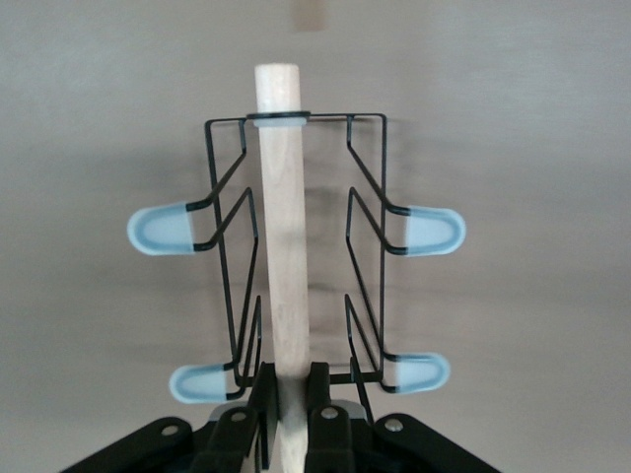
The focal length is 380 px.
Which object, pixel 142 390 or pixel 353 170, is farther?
pixel 142 390

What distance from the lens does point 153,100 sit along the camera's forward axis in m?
0.30

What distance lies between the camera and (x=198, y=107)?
0.997 feet

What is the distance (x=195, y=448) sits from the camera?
11.0 cm

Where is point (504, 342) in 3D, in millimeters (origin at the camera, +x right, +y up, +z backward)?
(175, -96, -359)

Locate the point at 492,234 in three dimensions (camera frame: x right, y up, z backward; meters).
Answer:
(0.150, 0.006, -0.328)

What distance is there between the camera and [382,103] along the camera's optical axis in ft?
0.98

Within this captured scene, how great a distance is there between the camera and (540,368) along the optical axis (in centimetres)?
36.6

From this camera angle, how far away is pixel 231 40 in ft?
0.95

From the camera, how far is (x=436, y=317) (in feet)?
1.16

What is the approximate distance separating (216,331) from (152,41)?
253 mm

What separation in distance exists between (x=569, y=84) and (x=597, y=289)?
18.0 centimetres

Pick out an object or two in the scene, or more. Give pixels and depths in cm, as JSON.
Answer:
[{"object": "rod", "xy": [283, 218], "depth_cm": 12.9}]

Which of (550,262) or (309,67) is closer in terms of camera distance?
(309,67)

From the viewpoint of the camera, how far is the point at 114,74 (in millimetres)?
298

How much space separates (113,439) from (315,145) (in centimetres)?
37.9

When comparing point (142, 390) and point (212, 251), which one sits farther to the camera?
point (142, 390)

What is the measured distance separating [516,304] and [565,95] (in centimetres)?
18.0
